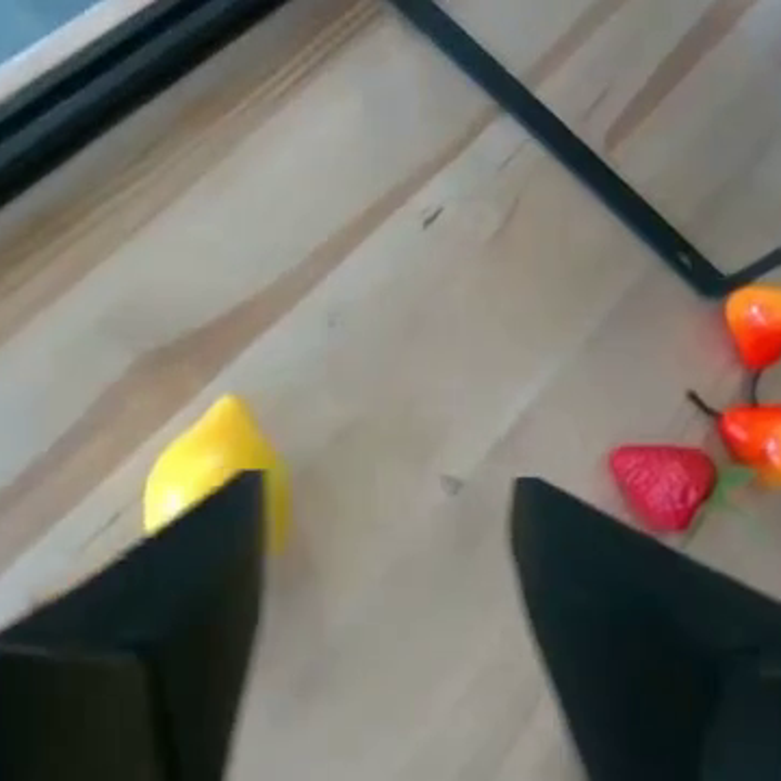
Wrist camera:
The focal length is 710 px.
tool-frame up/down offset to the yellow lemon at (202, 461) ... 3.3 cm down
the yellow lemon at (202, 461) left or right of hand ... left
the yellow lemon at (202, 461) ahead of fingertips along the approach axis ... 9.1 cm
